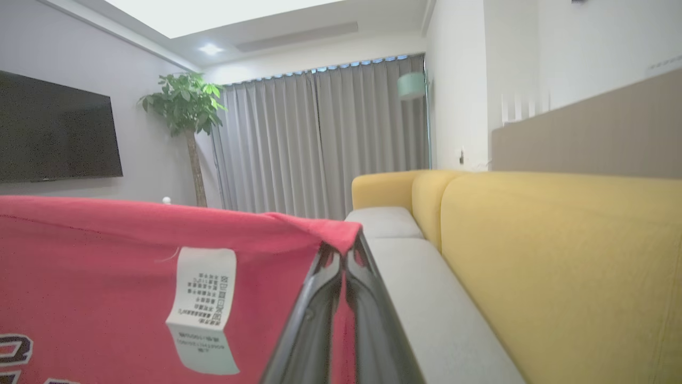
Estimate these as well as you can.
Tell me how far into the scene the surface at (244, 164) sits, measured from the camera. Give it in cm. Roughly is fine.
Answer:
Roughly 377 centimetres
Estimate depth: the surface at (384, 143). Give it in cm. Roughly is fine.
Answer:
Roughly 341 centimetres
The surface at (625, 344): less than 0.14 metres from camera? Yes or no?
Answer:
No
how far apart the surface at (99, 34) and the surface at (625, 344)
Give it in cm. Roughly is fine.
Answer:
Roughly 364 centimetres
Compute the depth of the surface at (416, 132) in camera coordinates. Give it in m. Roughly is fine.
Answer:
Roughly 3.34 metres
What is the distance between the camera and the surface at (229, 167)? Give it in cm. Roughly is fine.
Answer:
Roughly 381 centimetres
